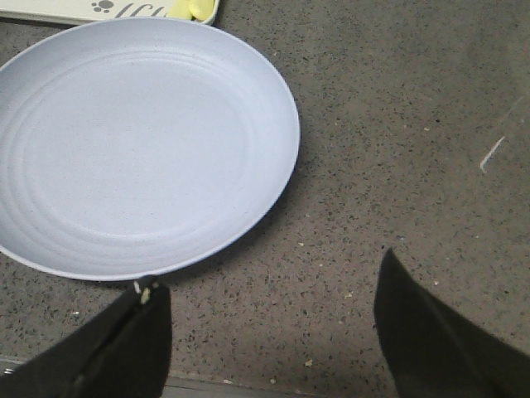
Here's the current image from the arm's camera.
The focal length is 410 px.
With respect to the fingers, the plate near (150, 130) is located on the left.
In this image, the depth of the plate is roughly 316 millimetres.
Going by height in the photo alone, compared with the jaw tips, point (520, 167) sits higher.
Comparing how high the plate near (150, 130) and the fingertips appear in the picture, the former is higher.
